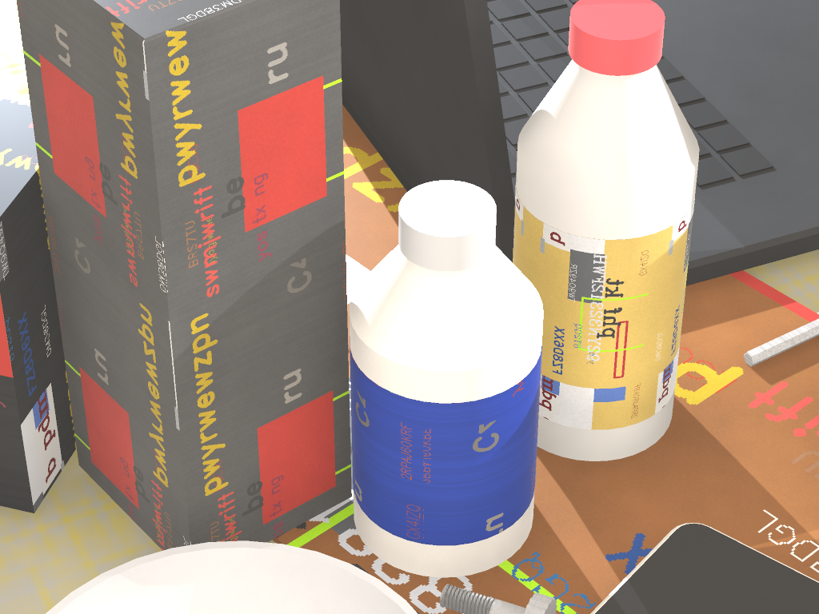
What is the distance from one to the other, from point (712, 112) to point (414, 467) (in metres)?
0.293

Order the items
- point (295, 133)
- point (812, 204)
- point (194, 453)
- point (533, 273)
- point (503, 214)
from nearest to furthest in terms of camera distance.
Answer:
1. point (295, 133)
2. point (194, 453)
3. point (533, 273)
4. point (503, 214)
5. point (812, 204)

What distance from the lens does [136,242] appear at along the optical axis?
2.028 ft

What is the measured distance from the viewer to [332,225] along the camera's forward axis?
2.120 feet

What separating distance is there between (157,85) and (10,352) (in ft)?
0.455

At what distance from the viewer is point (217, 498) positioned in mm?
677

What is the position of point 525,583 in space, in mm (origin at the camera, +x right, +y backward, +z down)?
(39, -691, 92)

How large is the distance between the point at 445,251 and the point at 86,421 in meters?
0.157

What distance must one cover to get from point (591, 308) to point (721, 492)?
0.086 m

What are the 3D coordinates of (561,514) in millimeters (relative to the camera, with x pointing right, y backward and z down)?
(52, -717, 71)

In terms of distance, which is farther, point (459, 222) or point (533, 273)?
point (533, 273)

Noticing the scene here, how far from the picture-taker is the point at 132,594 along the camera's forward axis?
0.657 meters

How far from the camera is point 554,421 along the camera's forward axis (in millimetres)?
731

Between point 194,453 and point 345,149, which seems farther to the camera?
point 345,149

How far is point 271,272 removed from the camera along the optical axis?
0.639 m

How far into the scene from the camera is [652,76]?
2.183 ft

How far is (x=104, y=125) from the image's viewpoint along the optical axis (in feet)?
1.979

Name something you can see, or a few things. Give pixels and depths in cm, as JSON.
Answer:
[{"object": "bottle", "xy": [445, 390], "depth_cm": 64.2}]
